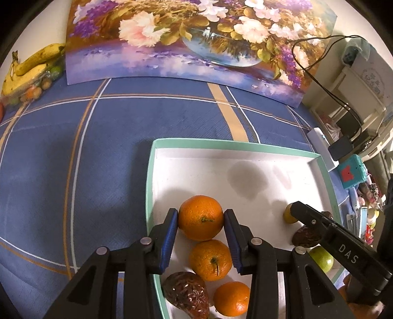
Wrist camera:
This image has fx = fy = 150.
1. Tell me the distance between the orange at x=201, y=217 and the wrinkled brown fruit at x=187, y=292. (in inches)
2.3 in.
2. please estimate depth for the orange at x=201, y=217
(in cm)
10.8 cm.
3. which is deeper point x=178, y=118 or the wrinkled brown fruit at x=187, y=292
Point x=178, y=118.
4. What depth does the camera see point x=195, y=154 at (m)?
0.160 m.
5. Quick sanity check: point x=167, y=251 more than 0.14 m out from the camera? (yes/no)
No.
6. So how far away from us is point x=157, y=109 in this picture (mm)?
189 mm.
